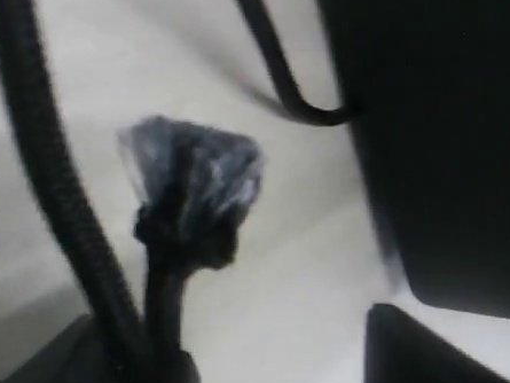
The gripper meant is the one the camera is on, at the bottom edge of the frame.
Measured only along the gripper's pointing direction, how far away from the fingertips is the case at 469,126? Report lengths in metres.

Approx. 0.127 m.

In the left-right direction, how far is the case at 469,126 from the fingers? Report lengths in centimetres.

About 9.1 cm right.

